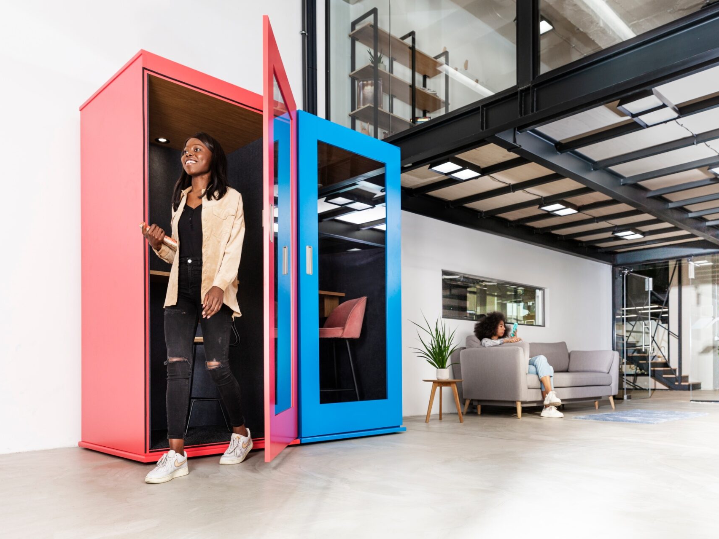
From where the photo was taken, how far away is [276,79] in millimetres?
3068

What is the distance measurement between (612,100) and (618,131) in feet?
3.03

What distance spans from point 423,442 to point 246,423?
47.6 inches

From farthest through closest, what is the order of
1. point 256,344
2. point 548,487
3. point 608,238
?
point 608,238
point 256,344
point 548,487

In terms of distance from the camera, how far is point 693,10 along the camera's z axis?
11.2ft

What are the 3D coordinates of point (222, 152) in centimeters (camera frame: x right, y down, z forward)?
(-74, -63, 299)

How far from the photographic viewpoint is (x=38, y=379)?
3404mm

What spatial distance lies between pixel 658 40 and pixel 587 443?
8.96 ft

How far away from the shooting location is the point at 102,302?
3283mm

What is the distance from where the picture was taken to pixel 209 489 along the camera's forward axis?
233 cm

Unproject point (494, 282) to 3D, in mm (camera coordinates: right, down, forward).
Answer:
(1861, 182, 7619)

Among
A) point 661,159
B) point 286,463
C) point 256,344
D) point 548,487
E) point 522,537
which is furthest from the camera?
point 661,159

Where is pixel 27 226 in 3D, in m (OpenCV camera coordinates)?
(-2.07, -0.27, 3.49)

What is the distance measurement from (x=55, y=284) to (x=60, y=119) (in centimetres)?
111

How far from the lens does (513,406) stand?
240 inches

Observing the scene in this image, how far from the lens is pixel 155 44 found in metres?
4.25

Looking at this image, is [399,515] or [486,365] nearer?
[399,515]

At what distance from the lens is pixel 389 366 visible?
427cm

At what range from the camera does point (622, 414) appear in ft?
20.1

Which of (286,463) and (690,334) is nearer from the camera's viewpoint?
(286,463)

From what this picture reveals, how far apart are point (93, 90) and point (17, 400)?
2.12m

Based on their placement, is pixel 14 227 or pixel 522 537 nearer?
pixel 522 537

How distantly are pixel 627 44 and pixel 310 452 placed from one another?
3.38 m
